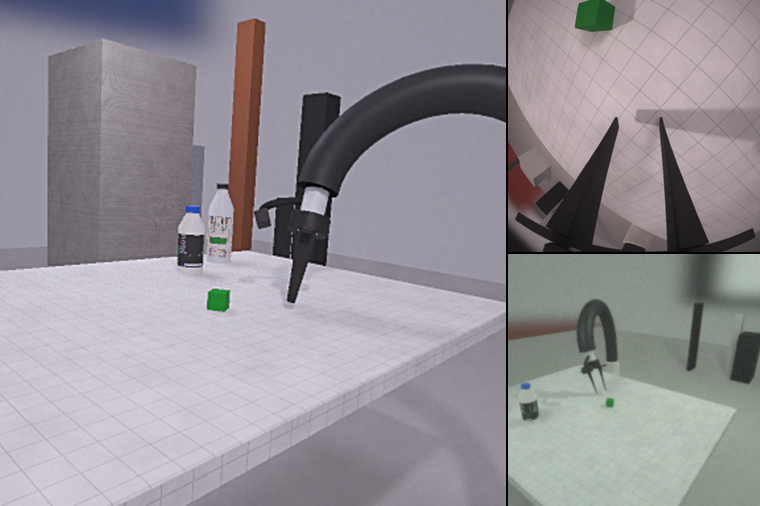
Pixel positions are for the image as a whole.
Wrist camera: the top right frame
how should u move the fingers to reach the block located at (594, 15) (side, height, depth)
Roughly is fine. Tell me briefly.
39 mm to the left, 105 mm up and 8 mm forward in the hand's frame.

